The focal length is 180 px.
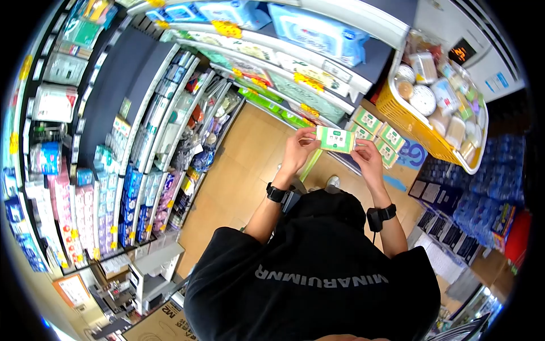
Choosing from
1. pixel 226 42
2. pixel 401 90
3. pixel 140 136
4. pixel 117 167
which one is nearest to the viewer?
pixel 401 90

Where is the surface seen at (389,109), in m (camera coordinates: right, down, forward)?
(0.385, -0.193, 0.441)

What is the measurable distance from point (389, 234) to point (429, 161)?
5.031 ft

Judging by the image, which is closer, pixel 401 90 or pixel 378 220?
pixel 401 90

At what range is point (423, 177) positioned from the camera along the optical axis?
124.3cm

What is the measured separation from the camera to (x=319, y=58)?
11.60 inches

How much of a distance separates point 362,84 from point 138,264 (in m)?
2.422

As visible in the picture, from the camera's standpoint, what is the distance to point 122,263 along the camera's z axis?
0.950 metres

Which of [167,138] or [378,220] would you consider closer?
[378,220]

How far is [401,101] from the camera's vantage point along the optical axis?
0.308 meters

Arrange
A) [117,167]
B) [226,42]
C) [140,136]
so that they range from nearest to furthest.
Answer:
[226,42], [117,167], [140,136]

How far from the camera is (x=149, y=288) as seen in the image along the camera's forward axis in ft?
5.494

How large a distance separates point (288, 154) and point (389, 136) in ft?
1.501

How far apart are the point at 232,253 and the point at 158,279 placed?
2789mm

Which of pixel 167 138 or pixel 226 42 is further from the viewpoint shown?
pixel 167 138

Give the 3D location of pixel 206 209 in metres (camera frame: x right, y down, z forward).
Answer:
(-0.701, 0.446, 1.843)

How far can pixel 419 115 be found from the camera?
296mm

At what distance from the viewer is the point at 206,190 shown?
1.816 m

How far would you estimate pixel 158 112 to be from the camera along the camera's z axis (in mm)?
939

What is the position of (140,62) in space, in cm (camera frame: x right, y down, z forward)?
(-84.3, -70.3, 74.9)

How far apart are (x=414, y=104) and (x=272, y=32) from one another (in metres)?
0.384

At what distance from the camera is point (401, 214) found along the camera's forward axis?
133.4 centimetres

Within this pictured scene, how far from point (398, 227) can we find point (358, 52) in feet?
1.446
